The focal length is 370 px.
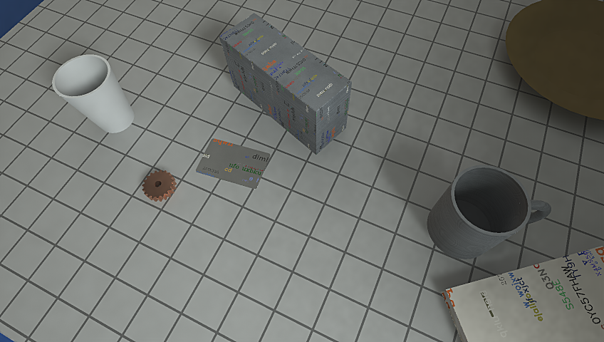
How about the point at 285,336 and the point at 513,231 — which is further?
the point at 285,336

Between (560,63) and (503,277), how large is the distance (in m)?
0.349

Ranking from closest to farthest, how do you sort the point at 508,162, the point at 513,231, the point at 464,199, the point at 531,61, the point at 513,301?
1. the point at 513,231
2. the point at 513,301
3. the point at 464,199
4. the point at 508,162
5. the point at 531,61

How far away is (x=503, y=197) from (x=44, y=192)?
551mm

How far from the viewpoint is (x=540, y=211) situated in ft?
1.236

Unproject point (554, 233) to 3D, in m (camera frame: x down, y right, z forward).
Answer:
(0.072, 0.292, 0.423)

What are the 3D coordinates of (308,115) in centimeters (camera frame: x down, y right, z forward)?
(-6.4, 0.8, 41.6)

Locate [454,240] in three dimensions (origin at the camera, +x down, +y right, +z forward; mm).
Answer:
(72, 159, 380)

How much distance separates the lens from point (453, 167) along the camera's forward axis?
46.6cm

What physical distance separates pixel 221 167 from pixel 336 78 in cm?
18.6

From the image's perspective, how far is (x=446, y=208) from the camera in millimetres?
367

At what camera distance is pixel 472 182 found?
397 mm

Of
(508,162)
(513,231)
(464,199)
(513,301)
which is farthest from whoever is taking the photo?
(508,162)

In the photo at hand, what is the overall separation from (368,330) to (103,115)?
1.346ft

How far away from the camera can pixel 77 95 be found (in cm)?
47.4

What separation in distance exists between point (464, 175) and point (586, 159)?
8.46 inches

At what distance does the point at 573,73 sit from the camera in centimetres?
52.4

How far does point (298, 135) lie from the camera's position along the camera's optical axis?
482 mm

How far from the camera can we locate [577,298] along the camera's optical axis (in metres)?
0.374

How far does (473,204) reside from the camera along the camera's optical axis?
1.432 feet

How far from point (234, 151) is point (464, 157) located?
0.988ft

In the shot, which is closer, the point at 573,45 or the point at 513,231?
the point at 513,231
